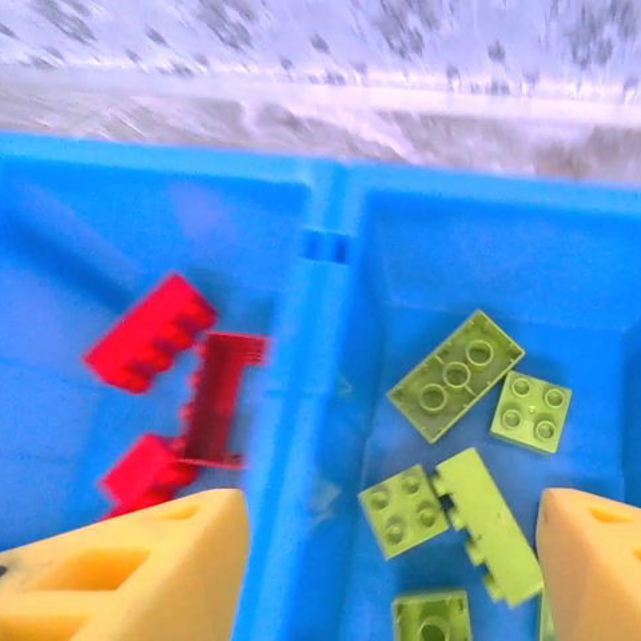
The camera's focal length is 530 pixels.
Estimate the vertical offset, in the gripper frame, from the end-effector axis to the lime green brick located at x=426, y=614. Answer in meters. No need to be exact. Down by 0.14m
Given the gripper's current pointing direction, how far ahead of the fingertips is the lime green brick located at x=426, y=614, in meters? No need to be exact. 0.08m
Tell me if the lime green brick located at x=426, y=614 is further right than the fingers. Yep
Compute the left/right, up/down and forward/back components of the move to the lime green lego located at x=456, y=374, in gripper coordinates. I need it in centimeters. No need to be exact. Right by 3cm / down by 7cm / forward by 16cm
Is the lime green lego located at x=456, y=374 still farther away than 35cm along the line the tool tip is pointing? Nope
